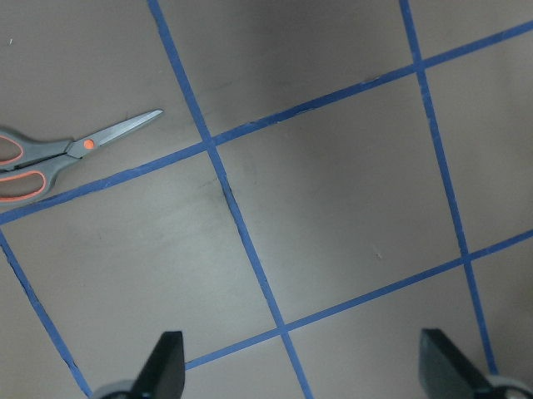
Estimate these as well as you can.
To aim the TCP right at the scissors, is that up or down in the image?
Up.
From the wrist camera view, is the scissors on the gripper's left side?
Yes.
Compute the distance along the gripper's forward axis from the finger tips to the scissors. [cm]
~24.0 centimetres.
